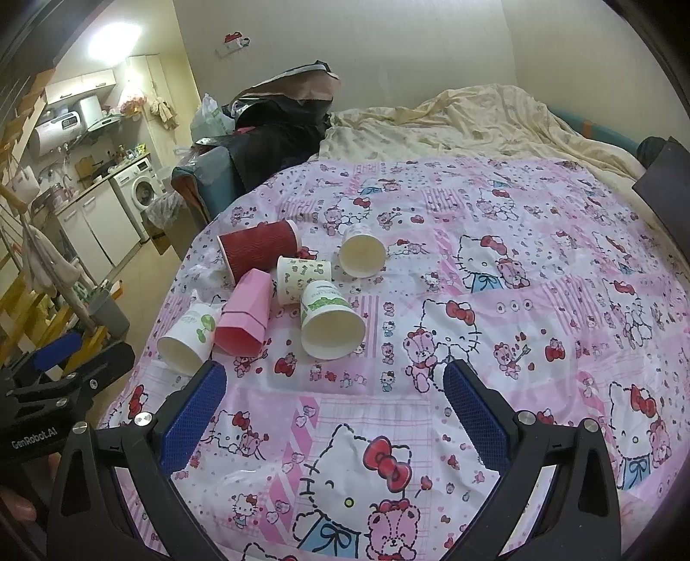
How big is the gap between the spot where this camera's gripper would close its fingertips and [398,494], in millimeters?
160

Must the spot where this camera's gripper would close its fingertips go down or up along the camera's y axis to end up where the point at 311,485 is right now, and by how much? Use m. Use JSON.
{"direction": "down", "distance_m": 0.142}

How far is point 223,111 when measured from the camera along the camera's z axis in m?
1.139

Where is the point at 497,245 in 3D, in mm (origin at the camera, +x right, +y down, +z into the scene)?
(276, -69, 384)

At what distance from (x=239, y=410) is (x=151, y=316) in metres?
1.377

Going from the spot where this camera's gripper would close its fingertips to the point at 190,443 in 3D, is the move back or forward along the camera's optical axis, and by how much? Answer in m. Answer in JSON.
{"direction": "back", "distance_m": 0.057}

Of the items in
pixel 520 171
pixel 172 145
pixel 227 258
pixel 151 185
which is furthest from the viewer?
pixel 172 145

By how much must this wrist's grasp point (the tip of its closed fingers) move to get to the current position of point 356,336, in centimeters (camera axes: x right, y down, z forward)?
(2.4, 1.9, 16.8)

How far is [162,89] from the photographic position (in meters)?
1.995

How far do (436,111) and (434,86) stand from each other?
10.90 inches

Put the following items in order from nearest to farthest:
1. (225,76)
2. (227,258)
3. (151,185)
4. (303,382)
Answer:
(303,382)
(227,258)
(225,76)
(151,185)

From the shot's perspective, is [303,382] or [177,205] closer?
[303,382]

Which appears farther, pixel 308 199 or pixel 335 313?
pixel 308 199

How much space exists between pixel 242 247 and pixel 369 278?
0.653ft

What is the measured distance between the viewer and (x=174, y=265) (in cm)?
162.3

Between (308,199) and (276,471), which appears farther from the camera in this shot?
(308,199)

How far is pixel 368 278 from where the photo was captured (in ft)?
1.318

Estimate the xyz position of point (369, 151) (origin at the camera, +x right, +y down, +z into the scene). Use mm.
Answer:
(140, -530, 937)

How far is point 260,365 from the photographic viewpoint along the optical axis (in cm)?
31.7

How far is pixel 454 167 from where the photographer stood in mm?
672

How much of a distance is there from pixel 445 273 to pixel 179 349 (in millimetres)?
378

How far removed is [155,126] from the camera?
2.061m

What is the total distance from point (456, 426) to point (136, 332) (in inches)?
62.16

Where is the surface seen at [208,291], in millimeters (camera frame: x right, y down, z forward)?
(-218, 9, 426)

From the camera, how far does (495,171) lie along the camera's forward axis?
605 mm

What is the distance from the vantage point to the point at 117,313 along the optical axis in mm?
1164

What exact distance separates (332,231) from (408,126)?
3.292 feet
